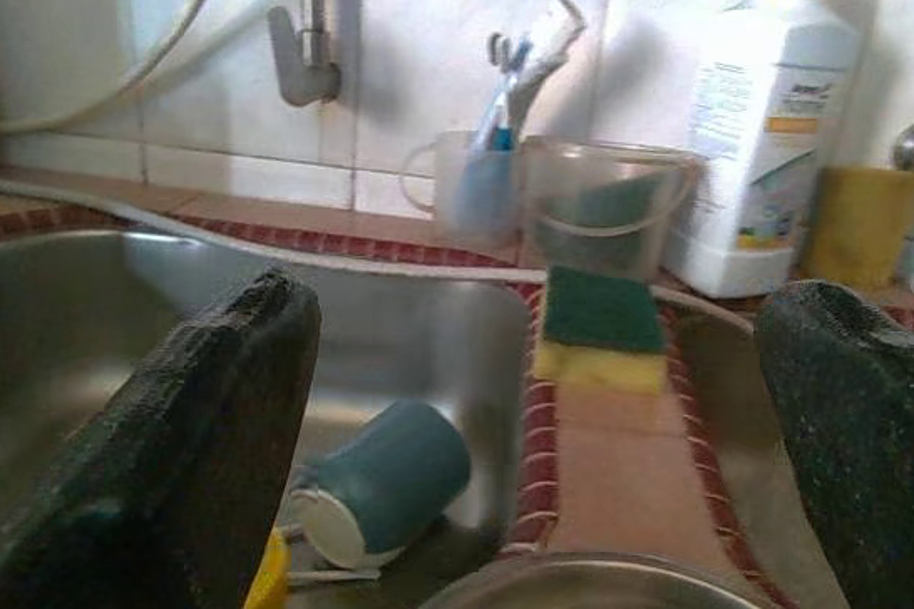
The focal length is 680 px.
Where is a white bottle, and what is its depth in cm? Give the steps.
Location: (782, 52)
Endpoints: (693, 112), (824, 137)
Apparent span = √((824 − 693)² + (137 − 112)²) = 133 px
Physical span ≈ 8.6 cm
Distance = focal length × physical span ÷ apparent span = 680 × 8.6 ÷ 133 = 44.0 cm
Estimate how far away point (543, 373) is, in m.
0.358
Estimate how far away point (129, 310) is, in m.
0.533
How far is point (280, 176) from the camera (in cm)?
58.2
